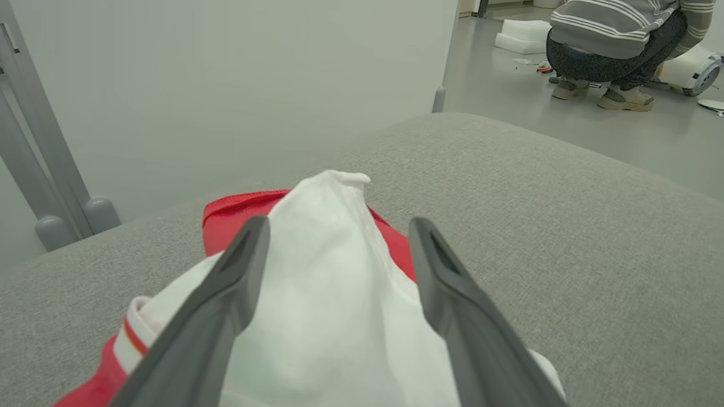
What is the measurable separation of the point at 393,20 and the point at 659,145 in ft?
4.705

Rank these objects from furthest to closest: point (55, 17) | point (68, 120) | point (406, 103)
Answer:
point (406, 103) > point (68, 120) > point (55, 17)

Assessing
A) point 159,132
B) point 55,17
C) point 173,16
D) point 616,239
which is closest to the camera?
point 616,239

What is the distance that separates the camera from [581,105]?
6.199 ft

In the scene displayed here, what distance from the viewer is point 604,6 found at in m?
1.475

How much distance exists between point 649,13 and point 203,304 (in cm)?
194.2

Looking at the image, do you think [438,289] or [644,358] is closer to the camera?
[438,289]

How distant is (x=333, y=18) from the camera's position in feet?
2.265

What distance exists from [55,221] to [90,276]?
357 mm

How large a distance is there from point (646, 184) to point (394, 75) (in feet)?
2.011

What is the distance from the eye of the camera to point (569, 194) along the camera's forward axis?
36.4cm

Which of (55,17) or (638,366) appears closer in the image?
(638,366)

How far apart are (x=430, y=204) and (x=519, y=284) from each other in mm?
102

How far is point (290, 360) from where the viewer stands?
0.089 metres

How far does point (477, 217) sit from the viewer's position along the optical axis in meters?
0.314

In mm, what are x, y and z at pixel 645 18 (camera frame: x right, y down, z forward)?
(1108, -725, 1423)

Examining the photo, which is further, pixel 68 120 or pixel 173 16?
pixel 173 16

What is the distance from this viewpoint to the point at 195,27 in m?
0.511

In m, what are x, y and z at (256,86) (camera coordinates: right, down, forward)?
(-0.194, -0.216, 0.629)

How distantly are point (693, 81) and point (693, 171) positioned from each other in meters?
0.936

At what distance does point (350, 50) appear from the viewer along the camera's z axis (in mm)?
757

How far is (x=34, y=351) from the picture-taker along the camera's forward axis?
17.2cm

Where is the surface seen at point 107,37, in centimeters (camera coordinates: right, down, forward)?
(-34.3, -22.6, 43.4)
